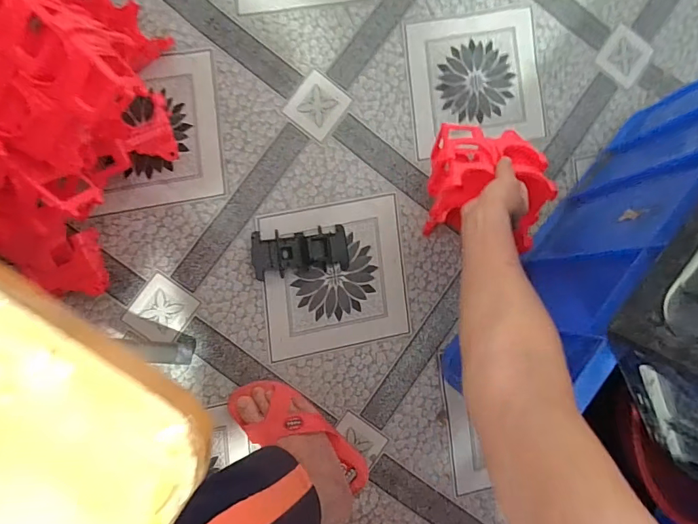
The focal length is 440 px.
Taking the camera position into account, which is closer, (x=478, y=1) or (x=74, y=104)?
(x=74, y=104)

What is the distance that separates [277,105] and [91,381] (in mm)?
622

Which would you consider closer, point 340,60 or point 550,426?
point 550,426

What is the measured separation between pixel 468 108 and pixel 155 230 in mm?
540

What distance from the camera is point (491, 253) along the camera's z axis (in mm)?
434

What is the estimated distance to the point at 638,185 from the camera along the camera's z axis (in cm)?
54.3

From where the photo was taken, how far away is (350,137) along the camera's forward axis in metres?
0.707

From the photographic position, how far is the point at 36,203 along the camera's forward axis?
1.671 ft

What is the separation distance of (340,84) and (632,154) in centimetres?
44.5

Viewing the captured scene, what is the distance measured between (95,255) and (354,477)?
1.636ft

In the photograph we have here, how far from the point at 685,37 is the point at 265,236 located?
806 millimetres

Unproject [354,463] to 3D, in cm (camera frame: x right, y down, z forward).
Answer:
(0.8, 30.6, 66.3)

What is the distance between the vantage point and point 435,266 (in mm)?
712

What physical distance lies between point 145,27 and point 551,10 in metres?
0.663

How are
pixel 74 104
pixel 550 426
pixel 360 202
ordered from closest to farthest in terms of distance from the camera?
pixel 550 426 < pixel 74 104 < pixel 360 202

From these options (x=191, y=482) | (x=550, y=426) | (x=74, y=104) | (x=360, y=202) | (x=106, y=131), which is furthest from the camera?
(x=360, y=202)

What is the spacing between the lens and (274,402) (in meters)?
0.654

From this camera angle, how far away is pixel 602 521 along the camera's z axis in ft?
0.669

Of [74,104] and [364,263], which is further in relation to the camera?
[364,263]

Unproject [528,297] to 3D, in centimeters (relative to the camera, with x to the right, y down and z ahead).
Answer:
(15.8, 3.1, 38.4)

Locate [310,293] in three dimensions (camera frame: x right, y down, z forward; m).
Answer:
(-0.062, 0.050, 0.692)

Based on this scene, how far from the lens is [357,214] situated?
70.7cm

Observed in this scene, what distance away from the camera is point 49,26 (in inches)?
16.43
